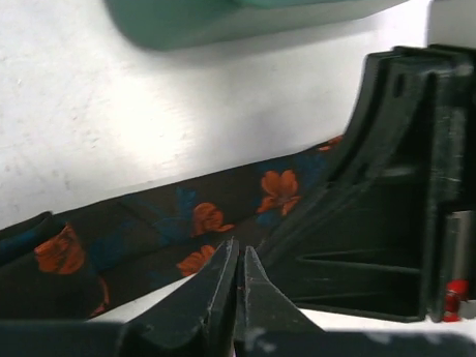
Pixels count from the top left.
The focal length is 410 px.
The TCP must translate sideways to align with the fabric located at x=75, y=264, by 6 cm left.
